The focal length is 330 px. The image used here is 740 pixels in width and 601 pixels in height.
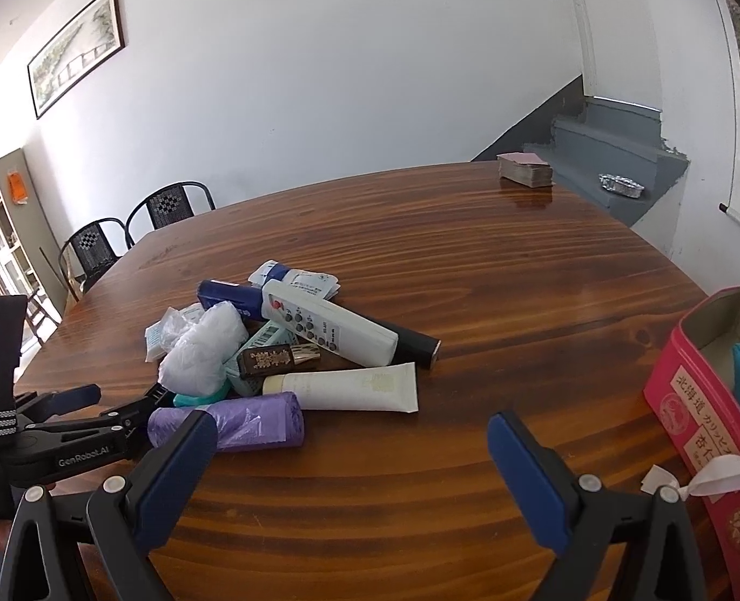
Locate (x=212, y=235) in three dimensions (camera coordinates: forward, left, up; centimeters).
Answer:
(57.1, 29.6, 12.7)

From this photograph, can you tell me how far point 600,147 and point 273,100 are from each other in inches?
67.47

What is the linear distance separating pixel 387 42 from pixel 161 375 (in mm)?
1876

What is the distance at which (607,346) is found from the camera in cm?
21.2

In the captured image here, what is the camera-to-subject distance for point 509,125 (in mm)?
1606

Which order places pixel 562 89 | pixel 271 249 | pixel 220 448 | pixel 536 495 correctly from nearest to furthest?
pixel 536 495
pixel 220 448
pixel 271 249
pixel 562 89

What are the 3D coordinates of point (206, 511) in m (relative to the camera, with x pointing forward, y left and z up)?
(0.154, 0.098, -0.127)

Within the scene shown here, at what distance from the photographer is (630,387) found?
0.176m

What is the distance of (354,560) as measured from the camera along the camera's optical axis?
12.7cm

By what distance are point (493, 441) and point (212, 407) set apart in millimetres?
166

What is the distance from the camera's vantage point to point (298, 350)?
23.6cm

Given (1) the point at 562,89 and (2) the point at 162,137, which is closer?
(1) the point at 562,89

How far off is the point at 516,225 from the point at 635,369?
259mm

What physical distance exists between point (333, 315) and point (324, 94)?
1.779 m

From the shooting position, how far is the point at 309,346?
24.3 centimetres

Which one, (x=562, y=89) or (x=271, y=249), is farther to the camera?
(x=562, y=89)

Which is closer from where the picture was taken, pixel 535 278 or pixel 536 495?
pixel 536 495

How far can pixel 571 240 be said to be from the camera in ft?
1.157

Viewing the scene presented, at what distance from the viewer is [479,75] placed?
1453 mm

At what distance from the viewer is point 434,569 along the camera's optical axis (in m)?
0.118

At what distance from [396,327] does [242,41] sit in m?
1.990

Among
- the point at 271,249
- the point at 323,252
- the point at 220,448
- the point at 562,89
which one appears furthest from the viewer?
the point at 562,89

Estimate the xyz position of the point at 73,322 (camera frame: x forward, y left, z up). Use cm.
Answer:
(41.2, 52.1, -3.0)
